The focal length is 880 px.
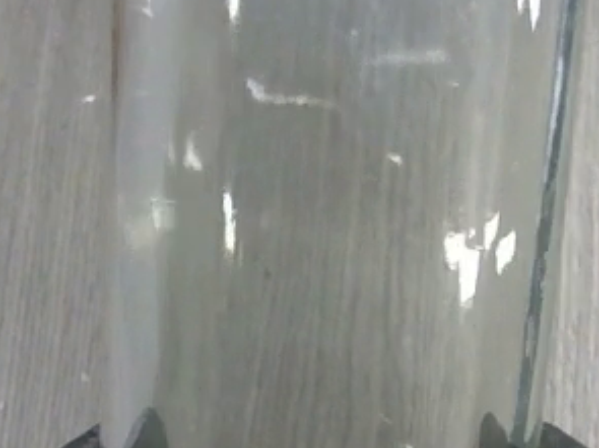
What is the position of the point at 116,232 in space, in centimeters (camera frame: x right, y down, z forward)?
(-4.9, 0.3, 24.1)

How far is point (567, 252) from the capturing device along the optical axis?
225mm

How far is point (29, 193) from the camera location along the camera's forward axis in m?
0.247

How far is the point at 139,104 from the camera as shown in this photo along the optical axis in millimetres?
246

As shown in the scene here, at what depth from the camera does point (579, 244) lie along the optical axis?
0.737 ft

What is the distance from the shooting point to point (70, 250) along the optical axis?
241 mm

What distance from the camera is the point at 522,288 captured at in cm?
22.3

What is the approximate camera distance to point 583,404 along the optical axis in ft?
0.701

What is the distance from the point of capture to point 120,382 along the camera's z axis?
229 millimetres

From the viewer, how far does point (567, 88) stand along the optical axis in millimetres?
236
